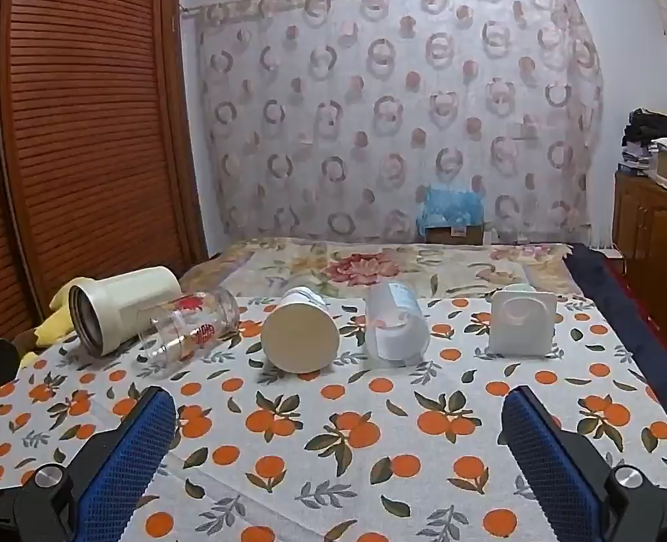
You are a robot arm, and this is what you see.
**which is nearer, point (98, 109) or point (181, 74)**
When point (98, 109) and point (181, 74) are compared by distance to the camera, the closer is point (98, 109).

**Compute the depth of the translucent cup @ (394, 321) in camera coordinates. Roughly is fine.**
The camera is separated from the translucent cup @ (394, 321) by 0.4 meters.

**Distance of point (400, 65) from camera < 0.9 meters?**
no

